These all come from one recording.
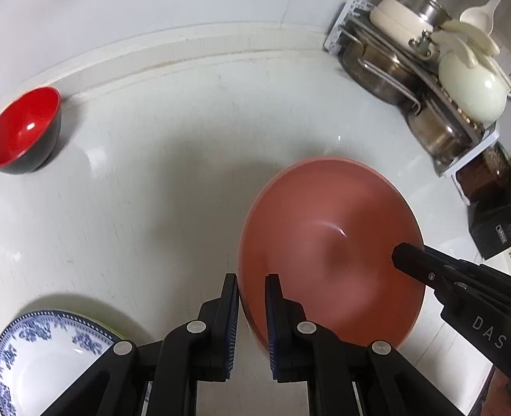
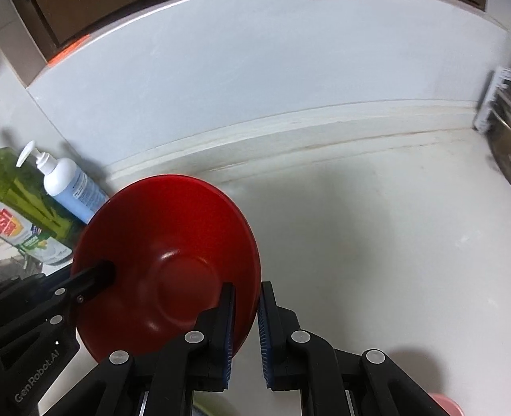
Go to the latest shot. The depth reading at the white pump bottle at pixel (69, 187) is 257 mm.
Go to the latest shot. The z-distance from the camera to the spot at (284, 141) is 332 mm.
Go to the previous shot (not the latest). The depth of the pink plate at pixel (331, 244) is 152 mm.
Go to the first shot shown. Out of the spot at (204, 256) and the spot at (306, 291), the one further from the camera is the spot at (204, 256).
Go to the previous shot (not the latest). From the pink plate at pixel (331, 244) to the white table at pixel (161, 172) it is 175 mm.
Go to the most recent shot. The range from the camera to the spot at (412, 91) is 291 mm.
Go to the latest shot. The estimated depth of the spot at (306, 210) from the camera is 298 mm.
